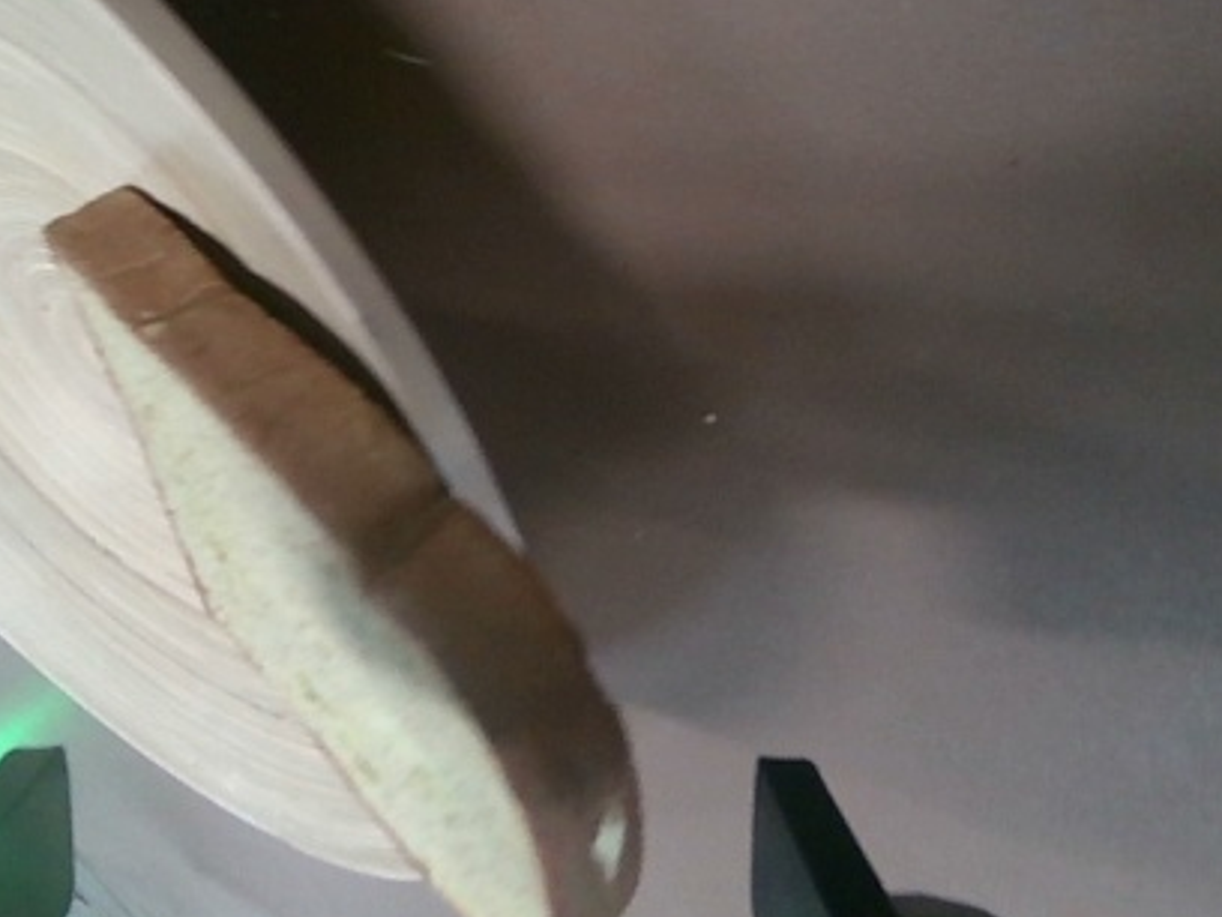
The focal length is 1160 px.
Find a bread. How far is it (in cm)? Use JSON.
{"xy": [420, 648], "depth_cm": 15.4}
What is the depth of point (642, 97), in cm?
16.5
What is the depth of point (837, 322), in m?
0.169
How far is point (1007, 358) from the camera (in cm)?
15.6
